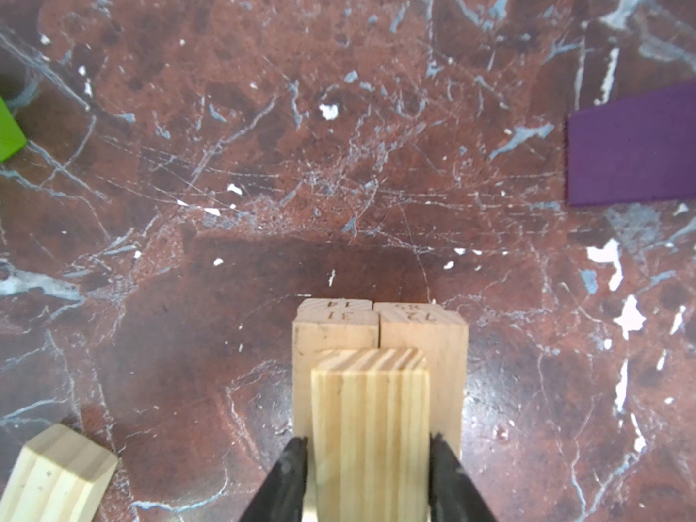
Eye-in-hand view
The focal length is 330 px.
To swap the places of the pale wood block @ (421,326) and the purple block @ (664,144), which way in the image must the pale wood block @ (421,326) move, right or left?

right

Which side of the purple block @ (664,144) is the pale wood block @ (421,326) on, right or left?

left

